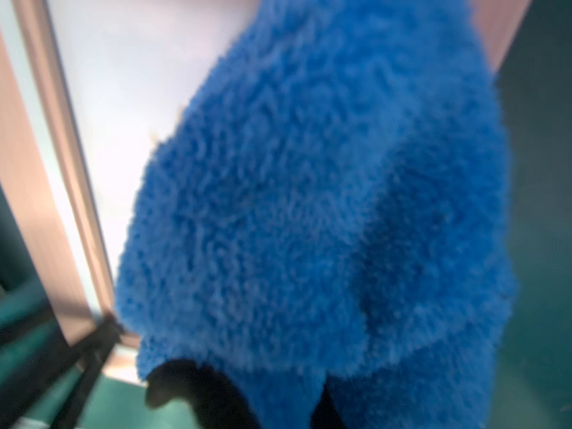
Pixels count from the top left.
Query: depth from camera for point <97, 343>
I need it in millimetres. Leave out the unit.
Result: 114
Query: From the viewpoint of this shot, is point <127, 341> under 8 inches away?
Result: yep
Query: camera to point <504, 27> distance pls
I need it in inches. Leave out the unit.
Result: 2.7
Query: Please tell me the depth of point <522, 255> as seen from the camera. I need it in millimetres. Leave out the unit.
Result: 103
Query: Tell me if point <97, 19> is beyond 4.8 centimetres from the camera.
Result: yep
